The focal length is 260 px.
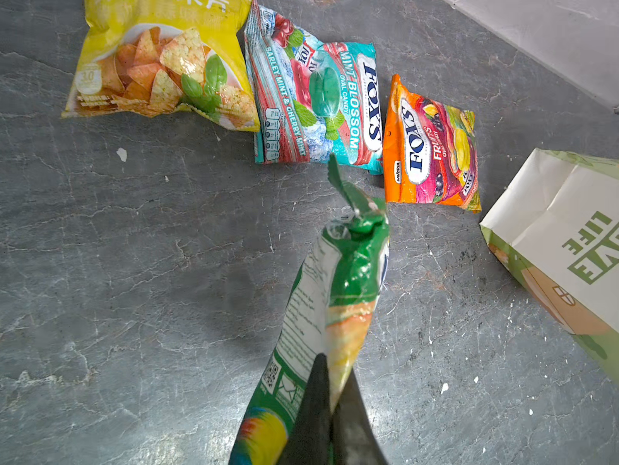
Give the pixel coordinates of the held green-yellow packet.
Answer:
(335, 289)

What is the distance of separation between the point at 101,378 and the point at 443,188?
33.7 centimetres

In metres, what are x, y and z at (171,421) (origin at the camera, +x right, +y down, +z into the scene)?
(-0.100, 0.129, 0.206)

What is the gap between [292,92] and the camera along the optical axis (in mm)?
230

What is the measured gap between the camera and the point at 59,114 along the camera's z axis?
20.5 centimetres

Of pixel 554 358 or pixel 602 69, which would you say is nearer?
pixel 554 358

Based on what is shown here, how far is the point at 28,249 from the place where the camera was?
0.192m

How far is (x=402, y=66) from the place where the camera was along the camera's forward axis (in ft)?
1.060

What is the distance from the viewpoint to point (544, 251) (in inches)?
10.08

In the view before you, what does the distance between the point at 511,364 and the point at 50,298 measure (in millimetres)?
479

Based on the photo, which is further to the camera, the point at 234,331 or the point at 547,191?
the point at 547,191

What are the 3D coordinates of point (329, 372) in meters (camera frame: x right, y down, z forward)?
(0.006, 0.040, 0.081)

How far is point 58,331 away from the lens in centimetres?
19.2

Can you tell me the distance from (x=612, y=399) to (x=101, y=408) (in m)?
0.697

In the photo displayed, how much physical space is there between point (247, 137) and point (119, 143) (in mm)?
98

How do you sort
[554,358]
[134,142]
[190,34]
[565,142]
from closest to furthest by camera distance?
[190,34] → [134,142] → [554,358] → [565,142]

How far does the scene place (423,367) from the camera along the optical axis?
0.283 metres

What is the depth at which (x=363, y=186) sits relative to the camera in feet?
0.936
